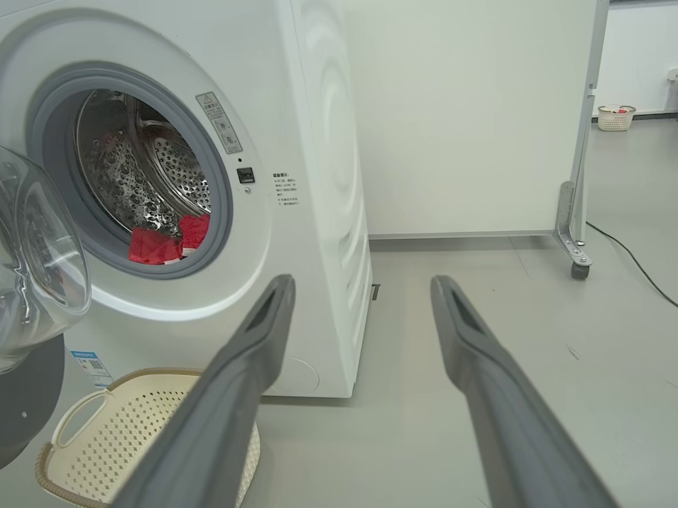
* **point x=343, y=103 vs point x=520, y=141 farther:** point x=520, y=141
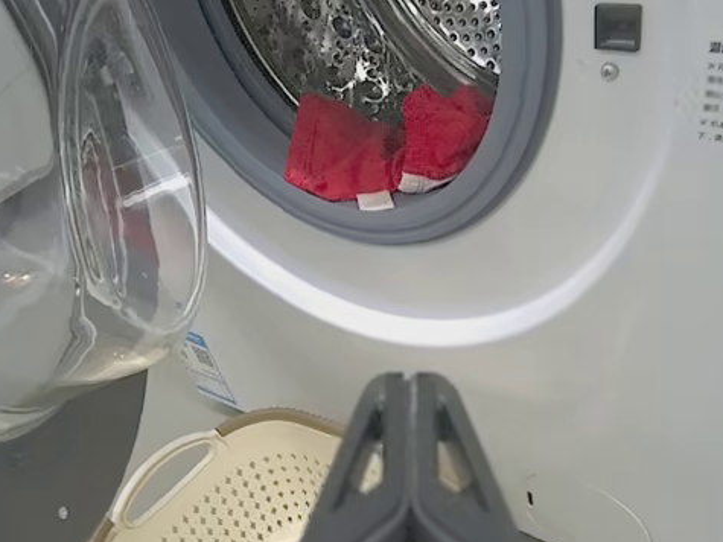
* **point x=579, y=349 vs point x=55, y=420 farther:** point x=579, y=349
